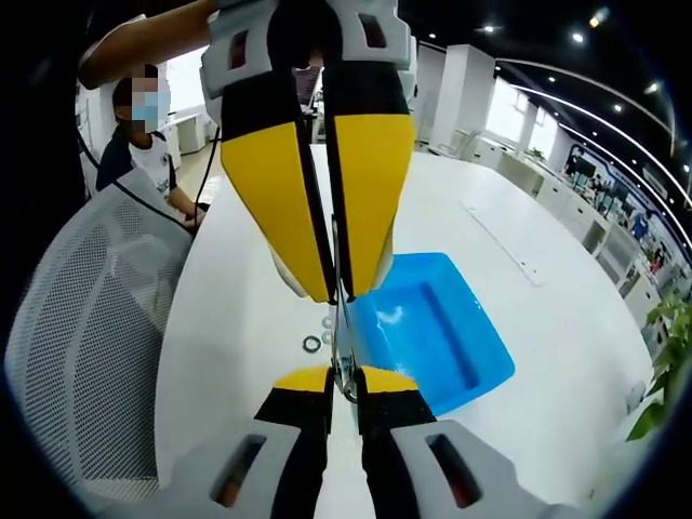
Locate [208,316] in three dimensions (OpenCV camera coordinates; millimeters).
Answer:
(-157, 58, 219)

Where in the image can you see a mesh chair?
(85, 323)

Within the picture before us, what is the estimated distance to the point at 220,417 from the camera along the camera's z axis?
144 millimetres

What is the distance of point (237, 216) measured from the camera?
1.206ft

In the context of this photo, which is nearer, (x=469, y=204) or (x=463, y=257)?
(x=463, y=257)

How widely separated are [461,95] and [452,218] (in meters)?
3.888

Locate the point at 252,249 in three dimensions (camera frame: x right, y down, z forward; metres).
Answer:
(-0.137, -0.022, 0.308)

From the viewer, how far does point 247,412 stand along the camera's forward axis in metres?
0.155

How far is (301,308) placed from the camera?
246mm

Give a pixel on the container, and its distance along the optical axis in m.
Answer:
[433,323], 0.245 m

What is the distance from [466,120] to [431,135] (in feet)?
2.476

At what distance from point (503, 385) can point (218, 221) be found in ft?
1.587

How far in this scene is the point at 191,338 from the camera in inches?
7.64

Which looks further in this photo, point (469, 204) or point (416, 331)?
point (469, 204)

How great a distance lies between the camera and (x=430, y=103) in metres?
3.457

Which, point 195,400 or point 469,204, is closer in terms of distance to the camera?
point 195,400

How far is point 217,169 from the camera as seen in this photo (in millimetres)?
2474

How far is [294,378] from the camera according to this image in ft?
0.284

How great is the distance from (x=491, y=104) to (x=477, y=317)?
5025 millimetres
